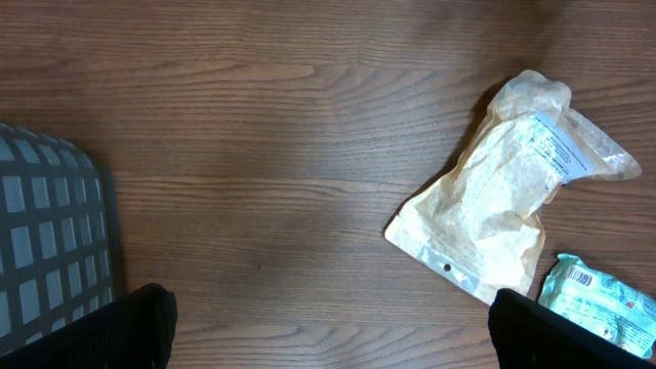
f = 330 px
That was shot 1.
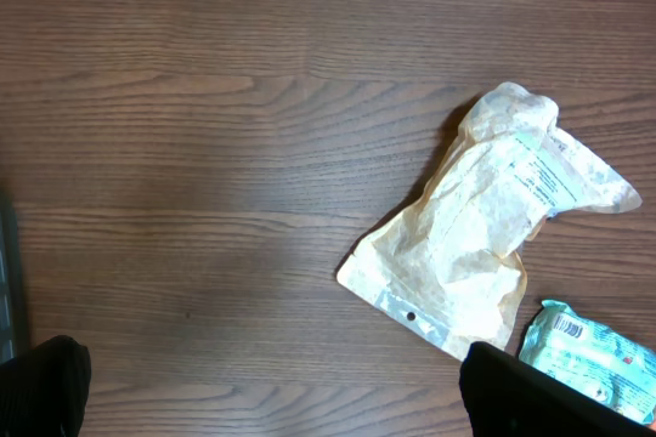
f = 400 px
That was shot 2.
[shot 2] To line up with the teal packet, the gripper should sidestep right.
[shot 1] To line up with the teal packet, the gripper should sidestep right.
